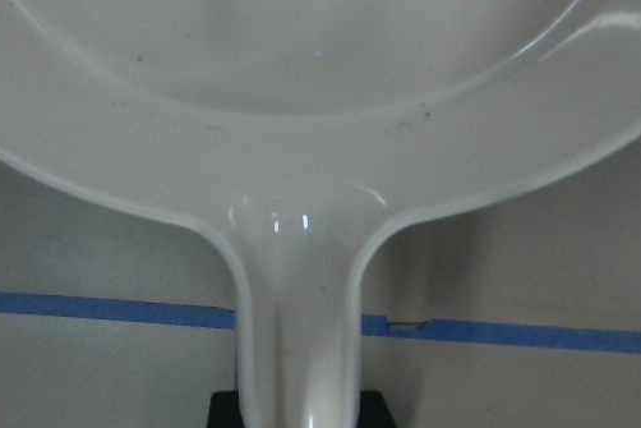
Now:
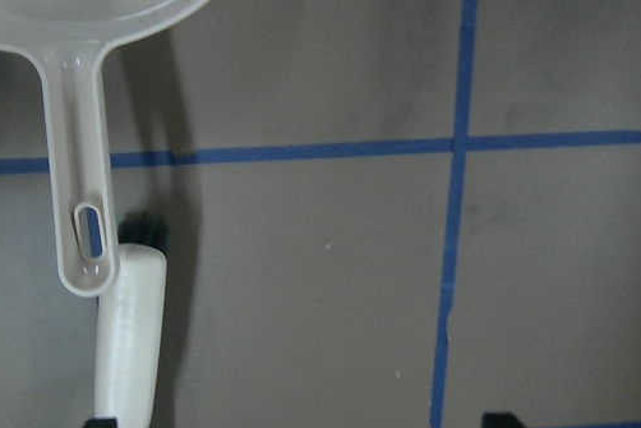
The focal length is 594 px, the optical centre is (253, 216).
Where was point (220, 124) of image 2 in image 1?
[479, 287]
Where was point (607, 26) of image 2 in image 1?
out of view
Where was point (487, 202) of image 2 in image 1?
out of view
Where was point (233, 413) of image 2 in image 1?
out of view
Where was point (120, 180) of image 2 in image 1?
hidden
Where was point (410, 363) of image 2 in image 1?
out of view
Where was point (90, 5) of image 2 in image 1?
[296, 82]
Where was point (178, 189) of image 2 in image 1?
[385, 371]
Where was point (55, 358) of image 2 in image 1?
out of view
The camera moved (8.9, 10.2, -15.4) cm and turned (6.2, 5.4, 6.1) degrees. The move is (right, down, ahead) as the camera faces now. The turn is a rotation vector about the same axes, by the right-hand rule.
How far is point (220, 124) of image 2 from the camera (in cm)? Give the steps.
Match in image 1: (479, 287)
Lens distortion: small
Corrected for the turn = (479, 287) rotated by (-6.2, -5.4, -6.1) degrees = (430, 329)
Disparity in x = 430 - 220 = 210 px
Pixels from centre = 430 - 253 = 177 px
Depth = (focal length * move right - pixels from centre * move ahead) / disparity = (594 * 8.9 - 177 * (-15.4)) / 210 = (5286.6 - (-2725.8)) / 210 = 8012.4 / 210 = 38.2 cm
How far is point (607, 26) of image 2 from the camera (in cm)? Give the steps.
Match in image 1: out of view, so can't triangulate
Depth ≈ 37.4 cm
